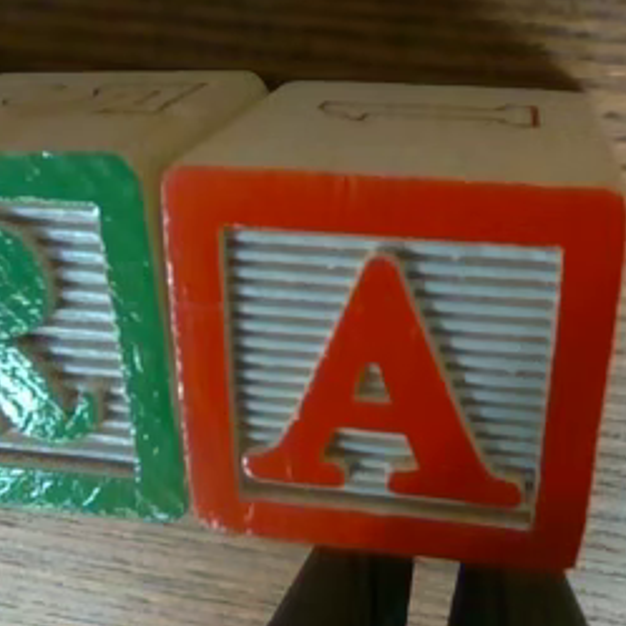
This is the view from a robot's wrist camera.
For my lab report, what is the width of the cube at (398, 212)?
3.1 cm
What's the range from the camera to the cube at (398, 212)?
5.3 cm
